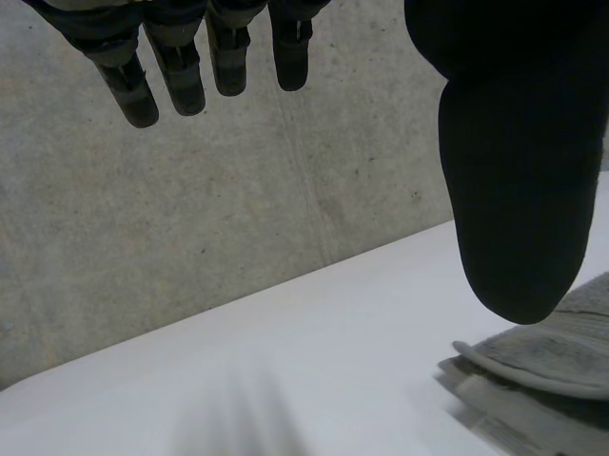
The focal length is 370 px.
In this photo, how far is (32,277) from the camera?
55.3 centimetres

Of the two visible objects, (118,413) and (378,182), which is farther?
(378,182)

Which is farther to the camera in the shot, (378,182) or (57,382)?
(378,182)

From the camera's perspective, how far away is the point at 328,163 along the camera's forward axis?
67.2 centimetres

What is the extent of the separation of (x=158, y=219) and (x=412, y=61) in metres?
0.540

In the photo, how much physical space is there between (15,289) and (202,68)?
43.4cm

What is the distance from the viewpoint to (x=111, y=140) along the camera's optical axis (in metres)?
0.558

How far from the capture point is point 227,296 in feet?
2.124

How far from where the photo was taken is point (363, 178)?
2.288 ft

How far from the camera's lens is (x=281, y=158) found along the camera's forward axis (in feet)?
2.112

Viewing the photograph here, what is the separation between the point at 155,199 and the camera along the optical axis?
59.0 centimetres

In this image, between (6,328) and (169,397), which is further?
(6,328)

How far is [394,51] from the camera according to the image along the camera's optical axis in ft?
2.239

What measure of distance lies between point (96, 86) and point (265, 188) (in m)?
0.292

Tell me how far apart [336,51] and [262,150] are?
0.717 ft

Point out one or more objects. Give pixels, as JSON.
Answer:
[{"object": "towel", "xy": [561, 351]}]

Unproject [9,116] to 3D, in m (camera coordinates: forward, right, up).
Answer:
(0.515, -0.411, 0.160)

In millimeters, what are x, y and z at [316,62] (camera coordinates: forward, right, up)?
(640, 19, 291)
